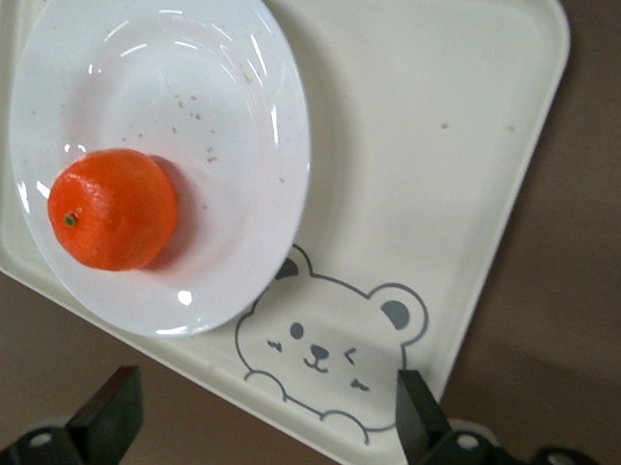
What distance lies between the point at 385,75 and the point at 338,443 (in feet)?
0.704

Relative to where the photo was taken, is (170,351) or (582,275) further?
(170,351)

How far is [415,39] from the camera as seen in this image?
8.50 inches

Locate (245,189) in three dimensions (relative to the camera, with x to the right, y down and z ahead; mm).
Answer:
(-40, -26, 264)

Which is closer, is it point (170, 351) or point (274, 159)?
point (274, 159)

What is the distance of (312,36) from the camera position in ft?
0.775

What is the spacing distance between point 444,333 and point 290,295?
9.1 cm

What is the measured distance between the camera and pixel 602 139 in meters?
0.194

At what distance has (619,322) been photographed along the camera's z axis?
0.202 meters

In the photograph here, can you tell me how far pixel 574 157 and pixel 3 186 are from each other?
0.418 meters

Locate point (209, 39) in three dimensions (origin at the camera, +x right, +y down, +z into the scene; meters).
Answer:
(-0.061, -0.118, 0.259)

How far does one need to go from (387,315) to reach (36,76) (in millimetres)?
287

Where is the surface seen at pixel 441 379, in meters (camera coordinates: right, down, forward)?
(0.069, 0.078, 0.233)

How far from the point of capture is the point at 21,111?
11.98 inches

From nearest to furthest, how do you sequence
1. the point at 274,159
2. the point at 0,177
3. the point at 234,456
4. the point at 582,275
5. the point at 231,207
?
the point at 582,275 < the point at 274,159 < the point at 231,207 < the point at 234,456 < the point at 0,177

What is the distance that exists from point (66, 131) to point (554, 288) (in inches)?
12.58

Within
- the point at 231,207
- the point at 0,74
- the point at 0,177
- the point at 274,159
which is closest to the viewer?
the point at 274,159

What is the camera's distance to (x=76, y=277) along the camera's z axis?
1.026 ft

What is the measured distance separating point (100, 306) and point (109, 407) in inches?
8.09

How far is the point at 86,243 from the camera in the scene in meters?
0.240

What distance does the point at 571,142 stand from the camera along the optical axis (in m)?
0.199

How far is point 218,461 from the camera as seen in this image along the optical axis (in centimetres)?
30.9

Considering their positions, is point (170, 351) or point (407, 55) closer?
point (407, 55)
